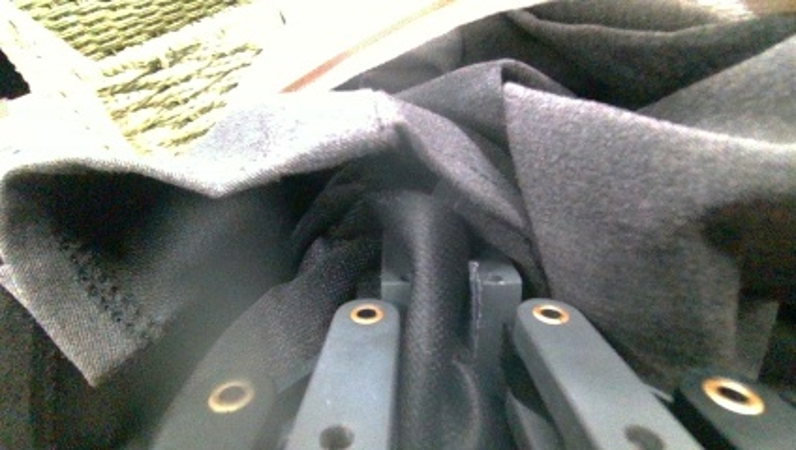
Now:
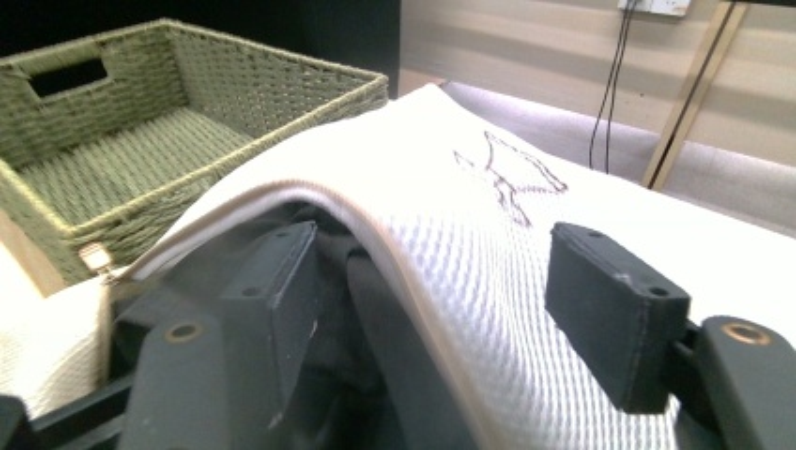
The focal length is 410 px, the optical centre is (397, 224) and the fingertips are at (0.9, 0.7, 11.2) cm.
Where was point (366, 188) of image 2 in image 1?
out of view
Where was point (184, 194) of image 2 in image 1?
[237, 36]
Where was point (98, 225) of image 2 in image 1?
[132, 65]
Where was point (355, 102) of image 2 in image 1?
out of view
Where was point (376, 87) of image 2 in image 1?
out of view
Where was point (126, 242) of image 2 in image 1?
[169, 96]
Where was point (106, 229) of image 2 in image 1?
[141, 72]
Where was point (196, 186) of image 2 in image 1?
[253, 26]
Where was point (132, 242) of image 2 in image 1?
[176, 97]
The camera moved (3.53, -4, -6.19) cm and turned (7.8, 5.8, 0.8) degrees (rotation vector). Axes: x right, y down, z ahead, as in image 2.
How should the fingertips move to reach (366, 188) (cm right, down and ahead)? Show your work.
Match in image 1: out of view, so can't triangulate
Depth ≈ 10.1 cm
Right of the camera = (x - centre x) × depth / focal length = (366 - 397) × 10.1 / 410 = -0.8 cm
Down from the camera = (y - centre y) × depth / focal length = (188 - 224) × 10.1 / 410 = -0.9 cm
From the fingertips = (right, down, depth) - fingertips = (-0.8, -0.9, 10.1) - (0.9, 0.7, 11.2) = (-1.7, -1.6, -1.1) cm
If I closed now, would that point be between the fingertips? no
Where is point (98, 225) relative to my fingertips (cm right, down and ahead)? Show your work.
Match in image 1: (132, 65)
Lens distortion: small
Without the rotation = (132, 65) rotated by (-7.8, -5.8, -0.8) degrees = (80, 121)
Parallax in y = 121 - 225 = -104 px
Pixels from centre = 121 - 224 = -103 px
Depth = (focal length × move down - pixels from centre × move ahead) / parallax = (410 × (-4) - (-103) × (-6.19)) / (-104) = (-1640 - 637.57) / (-104) = -2277.57 / (-104) = 21.9 cm
Right of the camera ≈ -16.2 cm
Down from the camera ≈ 0.1 cm
From the fingertips = (right, down, depth) - fingertips = (-16.2, 0.1, 21.9) - (0.9, 0.7, 11.2) = (-17.1, -0.6, 10.7) cm
If I closed now, would that point be between the fingertips? no
